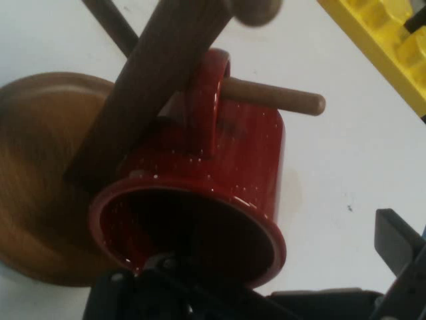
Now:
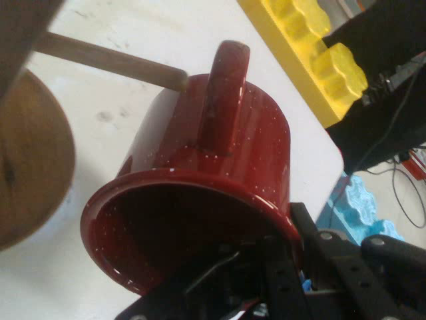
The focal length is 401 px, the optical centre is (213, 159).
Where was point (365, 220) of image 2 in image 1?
out of view
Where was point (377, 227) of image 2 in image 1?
out of view
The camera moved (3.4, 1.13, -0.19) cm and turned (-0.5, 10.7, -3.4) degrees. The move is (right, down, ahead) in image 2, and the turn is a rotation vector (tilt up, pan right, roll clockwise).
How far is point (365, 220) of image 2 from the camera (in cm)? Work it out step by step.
Match in image 1: out of view, so can't triangulate
Estimated depth ≈ 72.6 cm
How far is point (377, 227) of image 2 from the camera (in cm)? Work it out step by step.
Match in image 1: out of view, so can't triangulate
Estimated depth ≈ 73.8 cm
